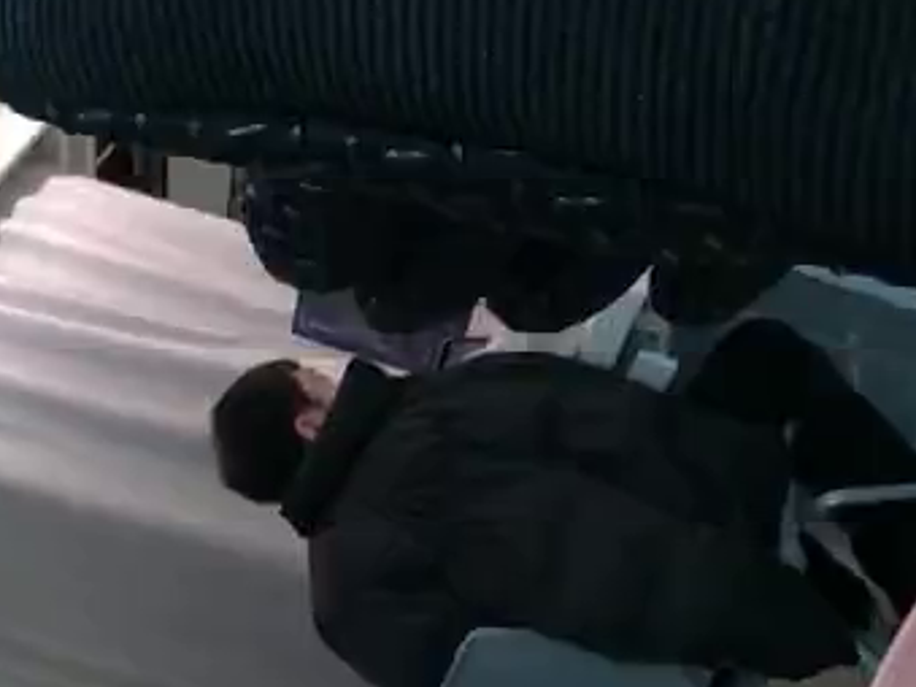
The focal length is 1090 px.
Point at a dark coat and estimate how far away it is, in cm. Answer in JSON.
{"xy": [512, 490], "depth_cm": 120.5}
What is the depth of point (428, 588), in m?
1.22
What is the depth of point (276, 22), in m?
0.08
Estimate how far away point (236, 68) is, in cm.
7.9
